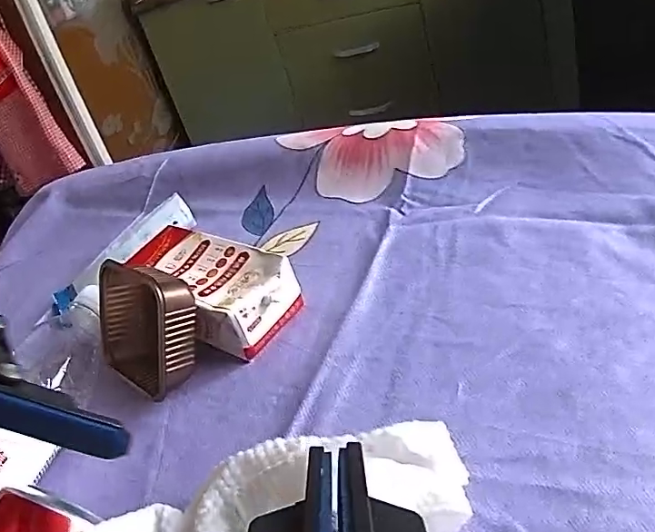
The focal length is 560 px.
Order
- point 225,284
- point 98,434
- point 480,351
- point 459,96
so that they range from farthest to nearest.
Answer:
1. point 459,96
2. point 225,284
3. point 480,351
4. point 98,434

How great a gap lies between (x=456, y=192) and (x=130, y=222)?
0.274m

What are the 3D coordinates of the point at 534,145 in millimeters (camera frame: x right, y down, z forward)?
(141, -85, 363)

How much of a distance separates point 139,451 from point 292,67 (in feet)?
5.474

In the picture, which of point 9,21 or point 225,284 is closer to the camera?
point 225,284

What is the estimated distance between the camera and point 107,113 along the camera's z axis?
1.445m

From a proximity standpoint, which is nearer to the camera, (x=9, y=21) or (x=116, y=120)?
(x=9, y=21)

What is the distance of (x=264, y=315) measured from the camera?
300 mm

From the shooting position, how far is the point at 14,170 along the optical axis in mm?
1286

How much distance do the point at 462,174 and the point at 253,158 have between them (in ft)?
0.572

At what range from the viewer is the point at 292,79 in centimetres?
178.3

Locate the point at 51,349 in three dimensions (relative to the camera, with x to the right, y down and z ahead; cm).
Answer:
(-19.5, 5.5, 36.1)

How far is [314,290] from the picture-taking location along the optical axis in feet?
1.090

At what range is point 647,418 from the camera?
0.677ft

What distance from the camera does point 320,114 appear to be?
185.1 cm

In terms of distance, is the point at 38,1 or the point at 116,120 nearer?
the point at 38,1

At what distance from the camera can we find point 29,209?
53.9cm

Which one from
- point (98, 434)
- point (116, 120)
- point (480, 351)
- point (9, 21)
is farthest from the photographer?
point (116, 120)

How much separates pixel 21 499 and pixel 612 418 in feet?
0.812

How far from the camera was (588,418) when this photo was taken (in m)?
0.216

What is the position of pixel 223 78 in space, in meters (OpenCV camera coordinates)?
(-0.340, -0.632, 1.789)

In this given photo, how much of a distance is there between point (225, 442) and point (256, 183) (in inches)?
9.17

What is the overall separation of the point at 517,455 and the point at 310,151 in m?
0.292
